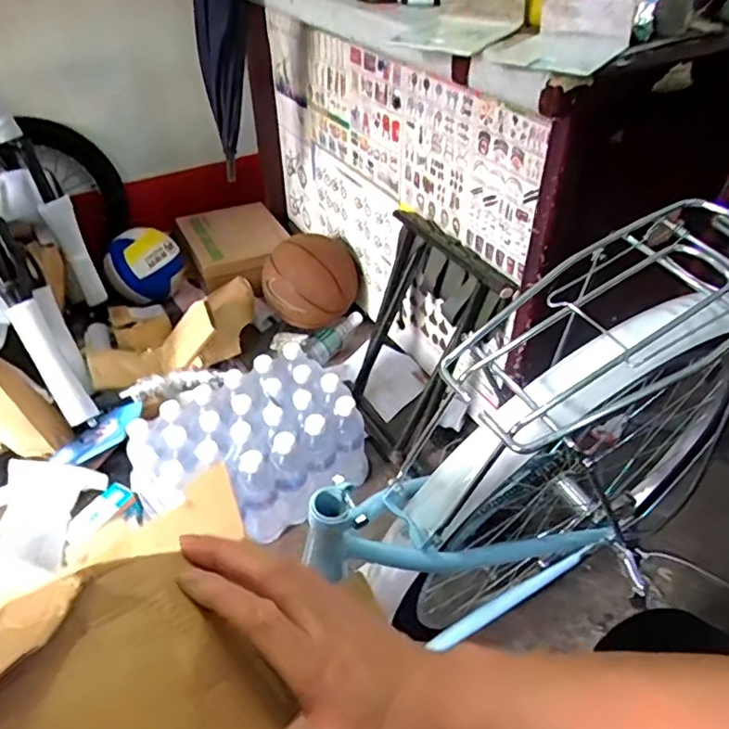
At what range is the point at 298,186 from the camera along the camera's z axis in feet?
5.45

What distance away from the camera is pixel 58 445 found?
115.1 cm

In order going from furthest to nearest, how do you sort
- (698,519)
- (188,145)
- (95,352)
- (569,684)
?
(188,145) > (95,352) > (698,519) > (569,684)

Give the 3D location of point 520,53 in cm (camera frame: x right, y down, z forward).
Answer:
(19.0, -37.7, 72.4)

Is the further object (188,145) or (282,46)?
(188,145)

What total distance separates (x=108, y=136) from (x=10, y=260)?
27.68 inches

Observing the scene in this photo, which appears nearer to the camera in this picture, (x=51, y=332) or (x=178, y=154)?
(x=51, y=332)

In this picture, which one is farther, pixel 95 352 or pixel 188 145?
pixel 188 145

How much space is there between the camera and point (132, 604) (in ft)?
0.96

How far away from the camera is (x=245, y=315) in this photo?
1.37m

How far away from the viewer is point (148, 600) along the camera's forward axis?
0.990 feet

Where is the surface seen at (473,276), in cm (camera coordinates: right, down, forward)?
(18.3, -14.7, 100.2)

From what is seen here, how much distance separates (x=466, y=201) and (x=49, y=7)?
119.8 cm

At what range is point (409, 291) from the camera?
4.405 feet

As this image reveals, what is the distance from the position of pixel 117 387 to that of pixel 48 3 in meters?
0.97

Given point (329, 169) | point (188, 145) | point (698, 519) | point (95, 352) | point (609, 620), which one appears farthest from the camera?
point (188, 145)

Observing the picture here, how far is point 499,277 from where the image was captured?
0.99 m

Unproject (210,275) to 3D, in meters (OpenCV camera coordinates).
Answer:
(-0.401, -0.230, 1.551)

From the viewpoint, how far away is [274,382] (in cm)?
107.0

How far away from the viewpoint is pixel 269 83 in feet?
5.00

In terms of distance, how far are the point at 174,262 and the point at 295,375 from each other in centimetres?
66.3

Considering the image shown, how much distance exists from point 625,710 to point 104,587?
0.30 m

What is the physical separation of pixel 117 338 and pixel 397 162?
2.504 feet
